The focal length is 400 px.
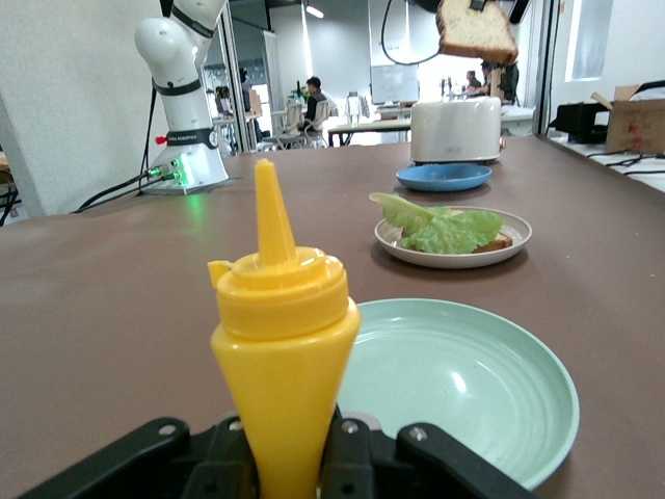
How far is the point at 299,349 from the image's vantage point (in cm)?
9.7

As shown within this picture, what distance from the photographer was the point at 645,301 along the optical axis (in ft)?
1.20

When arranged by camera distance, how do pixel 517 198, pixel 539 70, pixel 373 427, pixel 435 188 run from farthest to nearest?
pixel 539 70 → pixel 435 188 → pixel 517 198 → pixel 373 427

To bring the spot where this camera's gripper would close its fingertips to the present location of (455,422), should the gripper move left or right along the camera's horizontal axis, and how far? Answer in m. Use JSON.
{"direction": "right", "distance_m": 0.085}

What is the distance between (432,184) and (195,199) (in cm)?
53.1

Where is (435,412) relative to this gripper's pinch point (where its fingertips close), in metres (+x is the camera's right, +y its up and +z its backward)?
(0.075, -0.043, -0.093)

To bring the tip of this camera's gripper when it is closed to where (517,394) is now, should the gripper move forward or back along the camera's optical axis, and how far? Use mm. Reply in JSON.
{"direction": "forward", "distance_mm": 95}

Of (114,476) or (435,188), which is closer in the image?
(114,476)

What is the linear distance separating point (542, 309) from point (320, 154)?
3.879ft

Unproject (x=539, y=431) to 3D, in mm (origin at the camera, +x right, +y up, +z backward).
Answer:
(116, -102, -226)

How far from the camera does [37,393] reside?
31.3 centimetres

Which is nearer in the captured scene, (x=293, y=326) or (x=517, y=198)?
(x=293, y=326)

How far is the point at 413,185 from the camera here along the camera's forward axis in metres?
0.82

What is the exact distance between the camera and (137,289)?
0.48m

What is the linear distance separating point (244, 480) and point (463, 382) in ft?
0.72

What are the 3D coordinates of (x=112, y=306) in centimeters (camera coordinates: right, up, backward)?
(-24.9, -6.1, -44.7)

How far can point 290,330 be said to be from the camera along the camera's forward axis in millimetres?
98

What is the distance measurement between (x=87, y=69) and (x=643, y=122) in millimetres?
1461

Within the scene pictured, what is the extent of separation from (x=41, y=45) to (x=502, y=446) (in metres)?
1.23

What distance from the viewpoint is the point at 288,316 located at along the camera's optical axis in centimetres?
9.7

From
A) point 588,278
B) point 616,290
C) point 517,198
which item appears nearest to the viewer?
point 616,290

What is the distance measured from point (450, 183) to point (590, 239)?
0.31 meters

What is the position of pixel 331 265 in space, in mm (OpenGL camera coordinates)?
(-1, -4, -109)

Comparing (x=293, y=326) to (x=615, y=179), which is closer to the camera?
(x=293, y=326)

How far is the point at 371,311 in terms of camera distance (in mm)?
352

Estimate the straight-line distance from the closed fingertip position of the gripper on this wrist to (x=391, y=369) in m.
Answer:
0.15

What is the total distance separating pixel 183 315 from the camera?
0.41m
